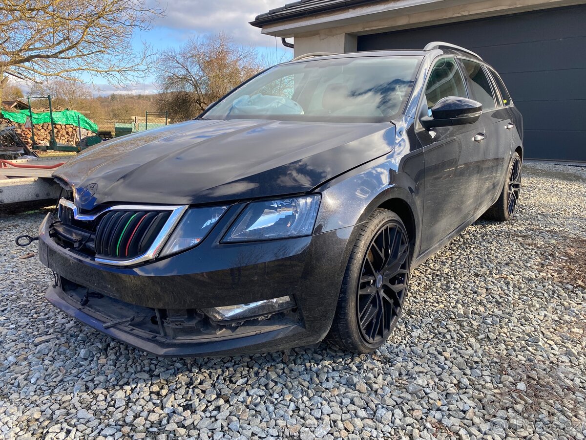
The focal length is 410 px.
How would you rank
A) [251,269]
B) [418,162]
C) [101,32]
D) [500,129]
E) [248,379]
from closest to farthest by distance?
[251,269] → [248,379] → [418,162] → [500,129] → [101,32]

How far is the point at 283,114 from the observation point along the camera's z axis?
9.06 ft

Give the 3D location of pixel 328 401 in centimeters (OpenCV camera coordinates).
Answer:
(16, 83, 188)

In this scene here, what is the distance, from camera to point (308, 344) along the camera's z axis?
1.88 meters

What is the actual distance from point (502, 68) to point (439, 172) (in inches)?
336

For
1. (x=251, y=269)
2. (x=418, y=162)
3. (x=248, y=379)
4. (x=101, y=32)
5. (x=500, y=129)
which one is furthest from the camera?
(x=101, y=32)

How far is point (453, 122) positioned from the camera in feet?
8.32

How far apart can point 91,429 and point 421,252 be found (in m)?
2.04

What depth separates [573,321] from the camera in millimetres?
2627

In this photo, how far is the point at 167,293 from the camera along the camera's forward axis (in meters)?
1.67

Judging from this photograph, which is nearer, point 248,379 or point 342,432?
point 342,432

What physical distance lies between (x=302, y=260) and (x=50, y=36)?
1321cm

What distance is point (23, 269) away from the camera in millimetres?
3451

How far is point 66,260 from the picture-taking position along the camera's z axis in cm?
201

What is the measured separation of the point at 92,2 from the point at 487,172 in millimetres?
12152

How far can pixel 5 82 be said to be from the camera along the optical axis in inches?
494

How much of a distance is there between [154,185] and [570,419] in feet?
6.84

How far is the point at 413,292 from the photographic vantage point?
9.82 feet

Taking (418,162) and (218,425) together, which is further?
(418,162)

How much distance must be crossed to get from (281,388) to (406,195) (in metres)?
1.21

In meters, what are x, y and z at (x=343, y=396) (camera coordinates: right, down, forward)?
(0.24, 0.82, 1.92)

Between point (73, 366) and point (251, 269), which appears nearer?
point (251, 269)

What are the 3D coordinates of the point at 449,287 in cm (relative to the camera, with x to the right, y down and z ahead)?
(118, 51, 308)
